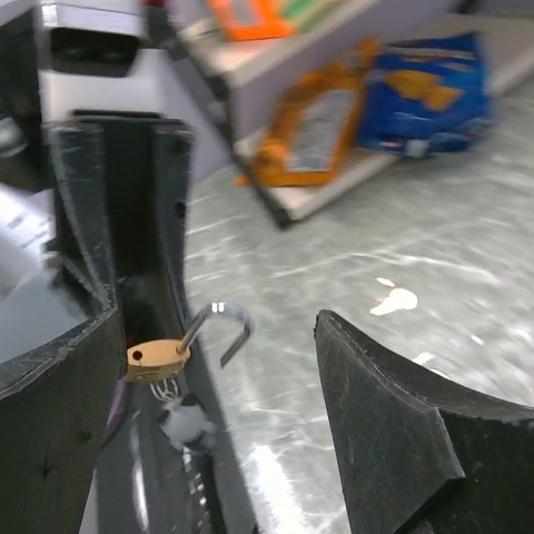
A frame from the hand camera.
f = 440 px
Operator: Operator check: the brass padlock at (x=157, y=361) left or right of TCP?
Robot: left
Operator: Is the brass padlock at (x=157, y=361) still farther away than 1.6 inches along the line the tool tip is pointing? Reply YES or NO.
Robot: NO
